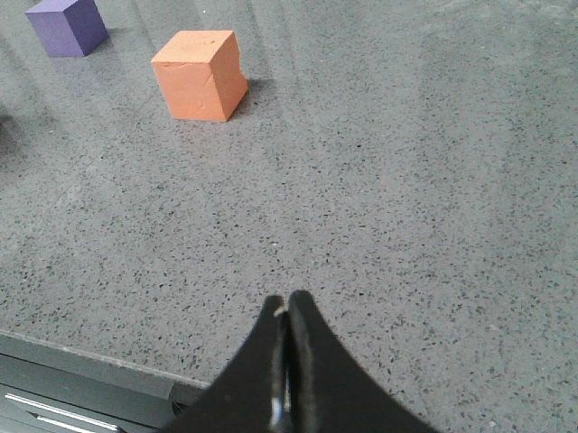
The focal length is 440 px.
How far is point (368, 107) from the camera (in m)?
0.410
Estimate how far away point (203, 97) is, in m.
0.414
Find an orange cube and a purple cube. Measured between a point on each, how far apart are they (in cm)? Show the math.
Orange cube: pixel (203, 85), depth: about 40.4 cm
Purple cube: pixel (69, 26), depth: about 55.9 cm
Gap in the image plane: about 22.7 cm
Depth gap = 55.9 - 40.4 = 15.5 cm
Distance = sqrt(gap in the image plane^2 + depth gap^2) = sqrt(22.7^2 + 15.5^2) = 27.5 cm
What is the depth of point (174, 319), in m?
0.278
